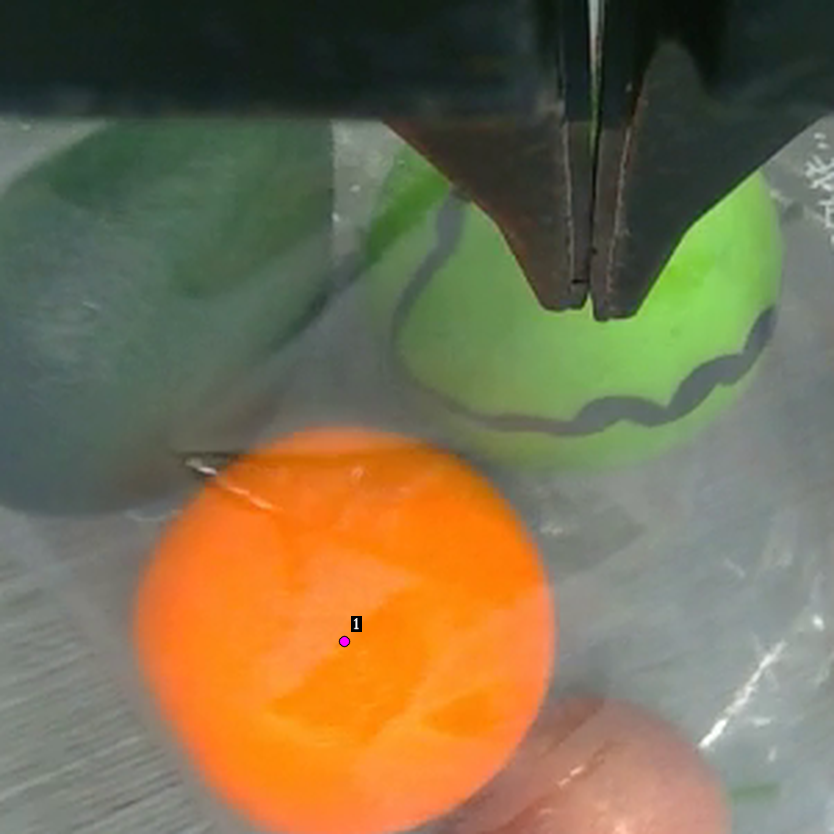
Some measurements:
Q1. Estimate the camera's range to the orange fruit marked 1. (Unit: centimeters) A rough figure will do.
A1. 19

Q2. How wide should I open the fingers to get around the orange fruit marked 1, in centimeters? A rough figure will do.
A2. 7

